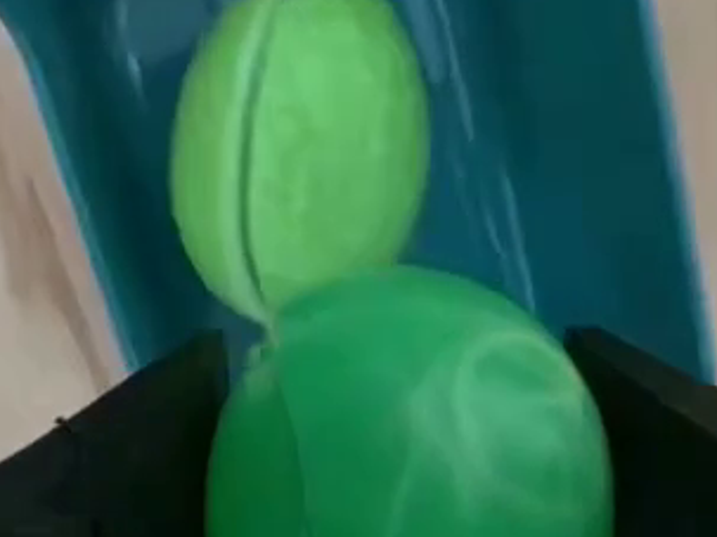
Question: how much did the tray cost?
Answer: i can't tell the tray's price from a photo.

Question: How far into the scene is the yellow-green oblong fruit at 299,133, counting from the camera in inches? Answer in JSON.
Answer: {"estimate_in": 5.5}

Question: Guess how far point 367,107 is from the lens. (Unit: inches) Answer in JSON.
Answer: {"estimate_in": 5.7}

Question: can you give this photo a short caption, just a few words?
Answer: two rounded green objects over a blue tray

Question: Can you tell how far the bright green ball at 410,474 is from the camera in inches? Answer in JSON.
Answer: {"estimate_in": 2.9}

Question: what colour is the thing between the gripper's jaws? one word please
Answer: green

